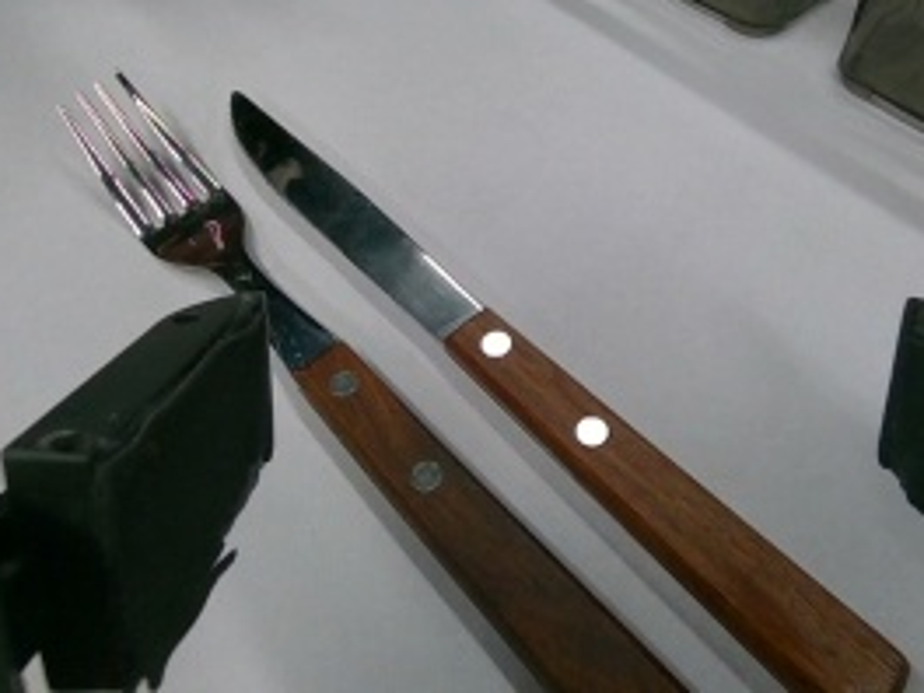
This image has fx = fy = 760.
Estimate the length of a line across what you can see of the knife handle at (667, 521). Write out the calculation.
True span ≈ 1.5 cm
Edges: (645, 549), (699, 484)
Span in the image = √((699 − 645)² + (549 − 484)²) = 85 px
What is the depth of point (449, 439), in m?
0.15
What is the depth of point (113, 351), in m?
0.17
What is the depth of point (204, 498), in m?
0.07
